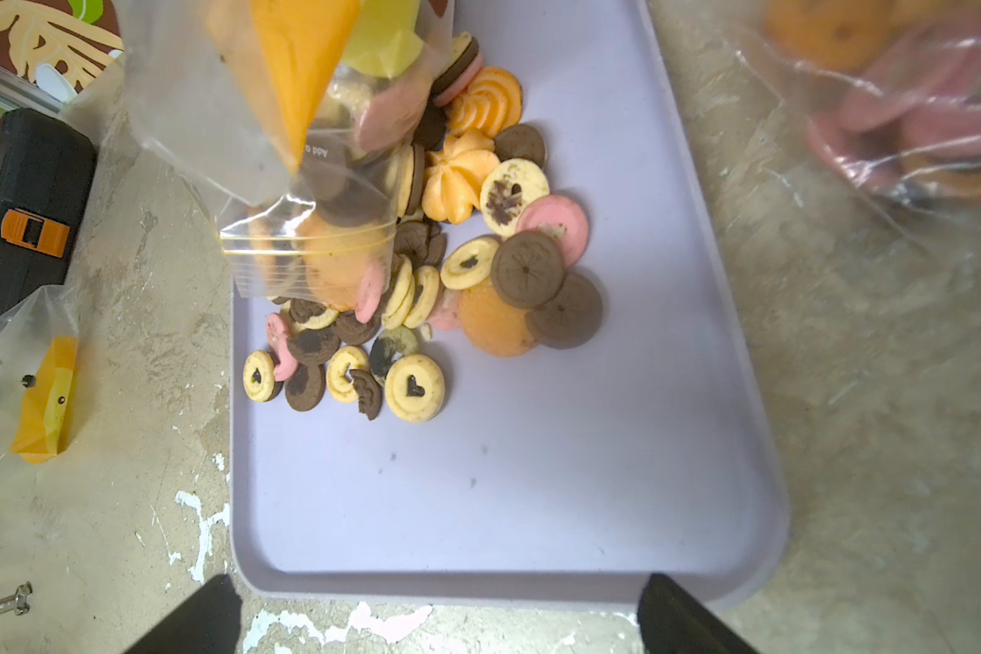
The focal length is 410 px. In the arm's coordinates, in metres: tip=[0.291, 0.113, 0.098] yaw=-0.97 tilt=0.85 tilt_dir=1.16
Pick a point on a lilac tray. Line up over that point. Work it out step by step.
Lilac tray: at (486, 494)
Going straight down, the gripper lands at: (547, 543)
Error right in the picture ≈ -0.026 m
Error up in the picture ≈ 0.017 m
Picture right, in the arm's axes = (cos(yaw), sin(yaw)) = (cos(-0.97), sin(-0.97)) = (0.565, -0.825)
Picture up, in the arm's axes = (-sin(yaw), cos(yaw)) = (0.825, 0.565)
Move = error right × picture right + error up × picture up = -0.026 × (0.565, -0.825) + 0.017 × (0.825, 0.565) = (-0.001, 0.031) m
New position = tip + move = (0.291, 0.113) + (-0.001, 0.031) = (0.290, 0.144) m
Distance to move = √((-0.001)² + 0.031²) = 0.031 m
Lined up already (within 0.02 m)? 0.031 ≥ 0.02, so no
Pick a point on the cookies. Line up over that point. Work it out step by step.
Cookies: at (487, 249)
Going straight down, the gripper lands at: (547, 543)
Error right in the picture ≈ -0.017 m
Error up in the picture ≈ 0.117 m
Picture right, in the arm's axes = (cos(yaw), sin(yaw)) = (cos(-0.97), sin(-0.97)) = (0.565, -0.825)
Picture up, in the arm's axes = (-sin(yaw), cos(yaw)) = (0.825, 0.565)
Move = error right × picture right + error up × picture up = -0.017 × (0.565, -0.825) + 0.117 × (0.825, 0.565) = (0.087, 0.080) m
New position = tip + move = (0.291, 0.113) + (0.087, 0.080) = (0.378, 0.193) m
Distance to move = √(0.087² + 0.080²) = 0.118 m
Lined up already (within 0.02 m)? 0.118 ≥ 0.02, so no
